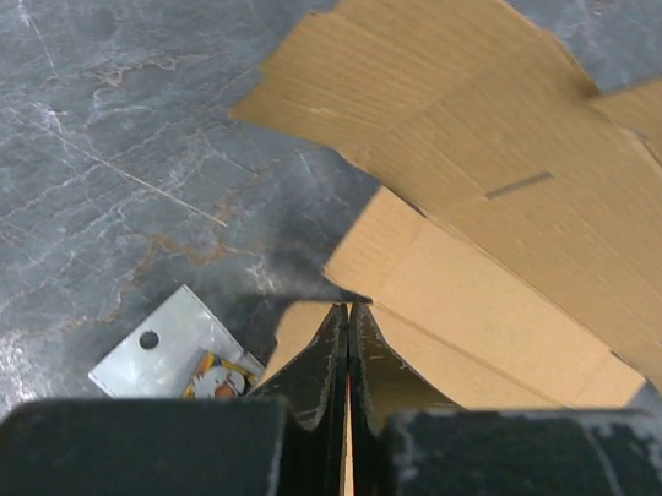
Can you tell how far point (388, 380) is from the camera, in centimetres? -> 8.7 centimetres
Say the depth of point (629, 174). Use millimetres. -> 157 millimetres
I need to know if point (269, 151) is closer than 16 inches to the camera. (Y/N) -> Y
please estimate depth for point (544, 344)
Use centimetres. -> 27.3 centimetres
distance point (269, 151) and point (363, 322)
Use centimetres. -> 12.8 centimetres
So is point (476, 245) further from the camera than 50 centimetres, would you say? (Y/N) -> N
